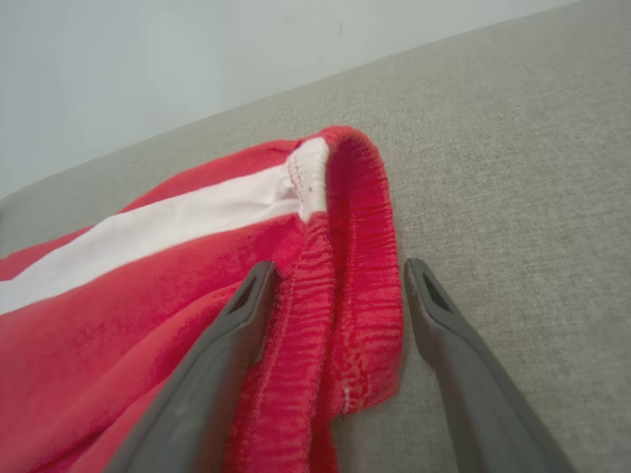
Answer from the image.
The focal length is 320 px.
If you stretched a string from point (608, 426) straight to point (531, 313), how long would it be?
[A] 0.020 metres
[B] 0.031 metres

[B] 0.031 metres

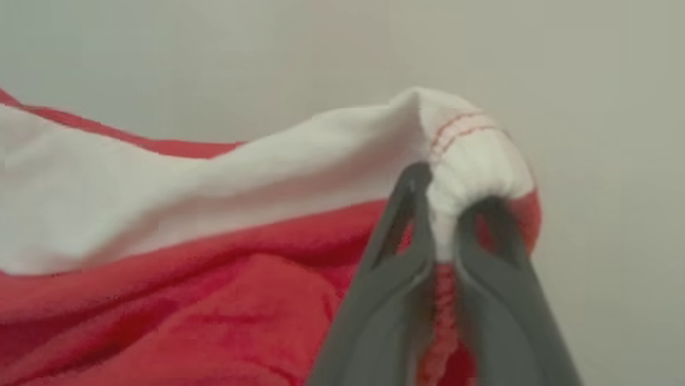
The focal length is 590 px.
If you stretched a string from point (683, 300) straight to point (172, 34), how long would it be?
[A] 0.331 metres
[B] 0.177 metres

[A] 0.331 metres

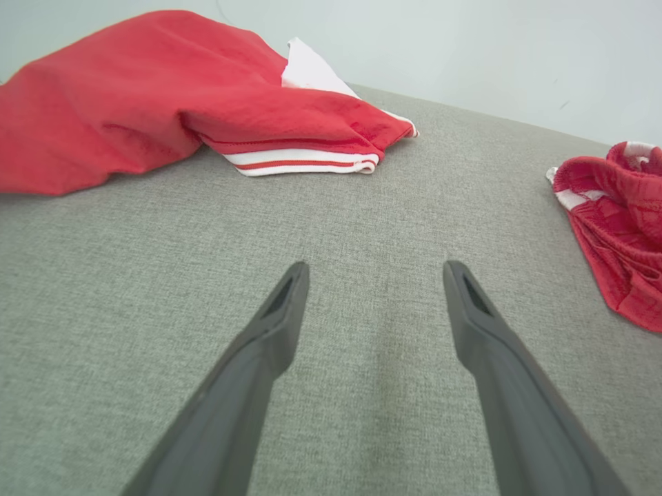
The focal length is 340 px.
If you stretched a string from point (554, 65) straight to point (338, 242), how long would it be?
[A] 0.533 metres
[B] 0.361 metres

[A] 0.533 metres

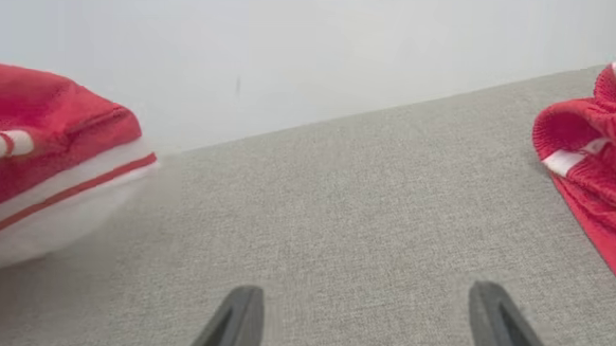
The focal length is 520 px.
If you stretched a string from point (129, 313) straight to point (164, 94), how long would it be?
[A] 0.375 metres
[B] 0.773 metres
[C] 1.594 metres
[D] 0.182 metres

[A] 0.375 metres

